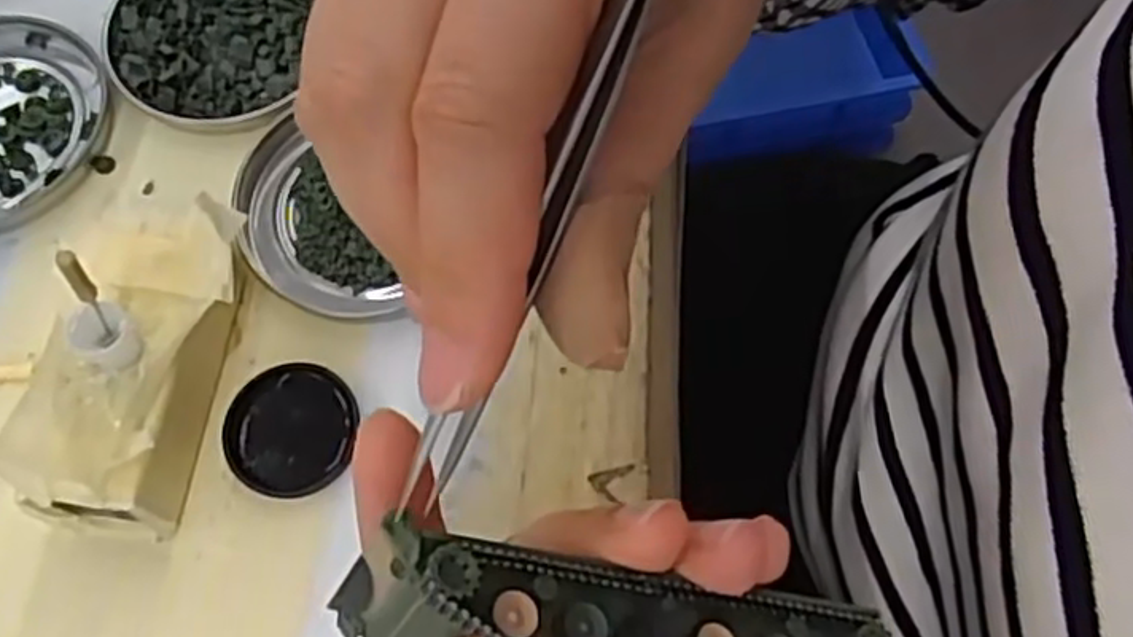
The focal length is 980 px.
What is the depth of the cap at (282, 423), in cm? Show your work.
Edges: (221, 431), (357, 431)
True span ~ 3.7 cm
Apparent span = 357 - 221 = 136 px
Depth = focal length * true span / apparent span = 980 * 3.7 / 136 = 26.7 cm
